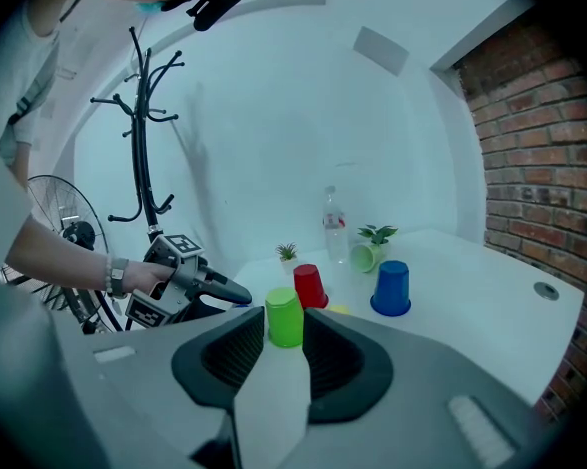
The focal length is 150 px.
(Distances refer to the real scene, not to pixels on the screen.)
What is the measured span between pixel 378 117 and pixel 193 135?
29.76 inches

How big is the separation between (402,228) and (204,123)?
36.24 inches

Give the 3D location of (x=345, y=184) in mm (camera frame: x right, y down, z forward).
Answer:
(192, -183, 529)

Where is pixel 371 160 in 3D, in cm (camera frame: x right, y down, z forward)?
(29.6, -27.6, 50.6)

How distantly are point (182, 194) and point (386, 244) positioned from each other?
30.60 inches

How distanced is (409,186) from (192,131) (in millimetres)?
923

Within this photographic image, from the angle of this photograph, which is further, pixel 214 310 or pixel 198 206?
pixel 198 206

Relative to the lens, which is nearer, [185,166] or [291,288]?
[291,288]

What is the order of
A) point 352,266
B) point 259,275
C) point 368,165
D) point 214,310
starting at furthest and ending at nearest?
1. point 368,165
2. point 259,275
3. point 352,266
4. point 214,310

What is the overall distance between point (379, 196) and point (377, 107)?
1.202ft

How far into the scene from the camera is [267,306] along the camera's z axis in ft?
0.66

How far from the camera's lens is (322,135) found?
49.5cm

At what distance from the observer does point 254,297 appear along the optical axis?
0.34 m

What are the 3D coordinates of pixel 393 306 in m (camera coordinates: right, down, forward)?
(0.162, 0.115, 0.208)

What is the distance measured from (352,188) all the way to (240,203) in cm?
42.4

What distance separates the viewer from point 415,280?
0.897 ft

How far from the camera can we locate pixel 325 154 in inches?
20.06

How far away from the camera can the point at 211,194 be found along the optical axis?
54.2cm

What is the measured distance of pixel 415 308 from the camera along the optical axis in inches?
8.11

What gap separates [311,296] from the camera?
0.869 ft

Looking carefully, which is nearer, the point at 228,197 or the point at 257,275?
the point at 257,275

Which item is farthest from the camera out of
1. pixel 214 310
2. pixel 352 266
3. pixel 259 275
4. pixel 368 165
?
pixel 368 165

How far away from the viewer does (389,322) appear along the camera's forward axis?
0.20m
